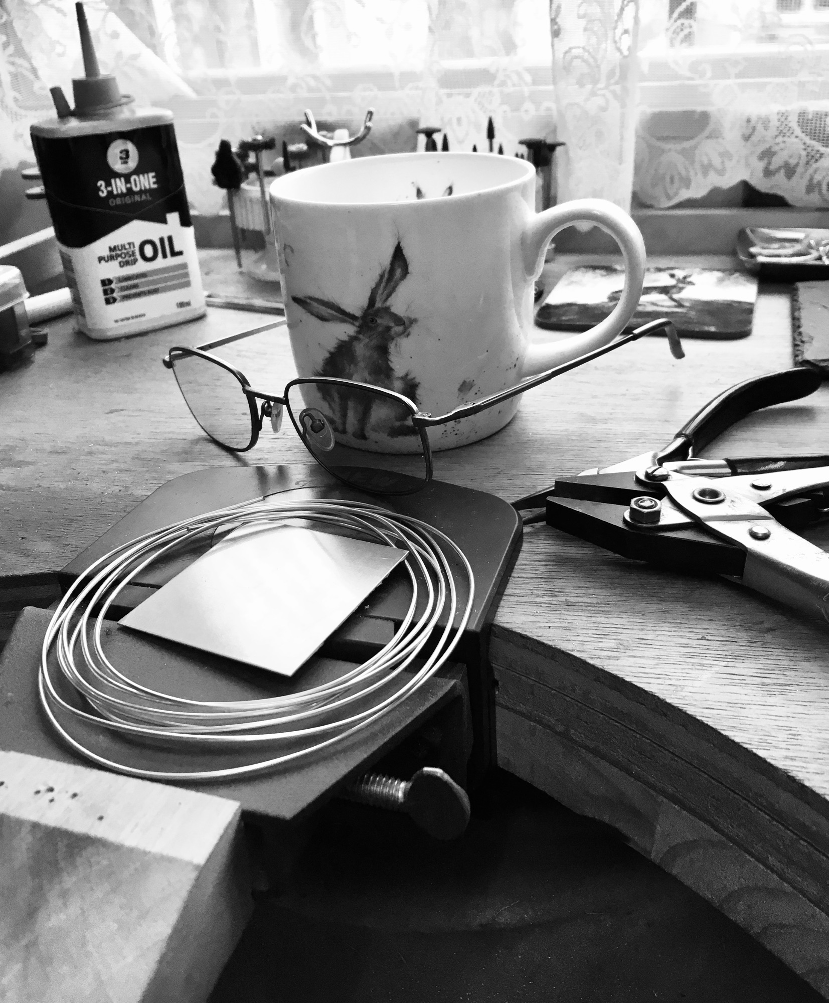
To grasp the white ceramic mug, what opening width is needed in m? 0.115 m
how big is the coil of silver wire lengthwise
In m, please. 0.117 m
